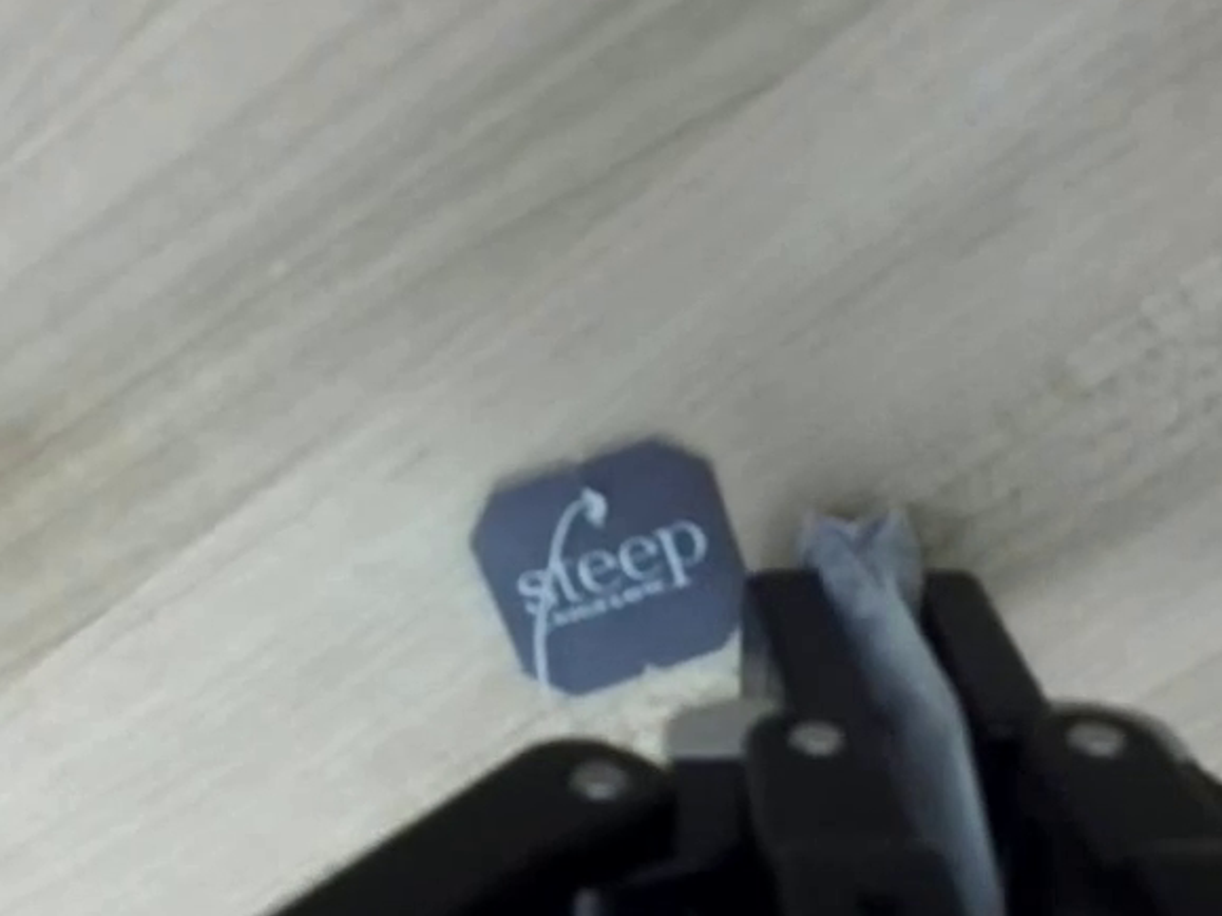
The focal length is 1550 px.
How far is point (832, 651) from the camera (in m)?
0.147
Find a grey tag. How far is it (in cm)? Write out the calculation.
Pixel: (606, 545)
Endpoints: (499, 606), (729, 529)
Apparent size = √((729 − 499)² + (606 − 529)²) = 243 px
Actual size ≈ 2.7 cm
Distance = focal length × actual size / apparent size = 1550 × 2.7 / 243 = 17.2 cm
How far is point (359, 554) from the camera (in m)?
0.174
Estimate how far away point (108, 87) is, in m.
0.152
